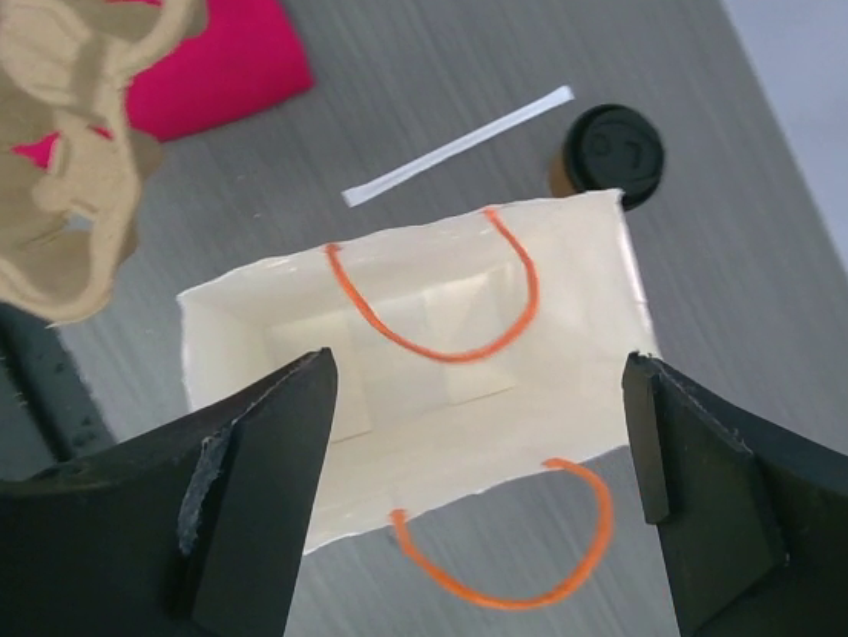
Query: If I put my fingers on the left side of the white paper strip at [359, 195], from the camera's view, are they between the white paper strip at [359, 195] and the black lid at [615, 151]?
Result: No
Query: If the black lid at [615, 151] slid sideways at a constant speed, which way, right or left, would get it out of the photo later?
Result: Left
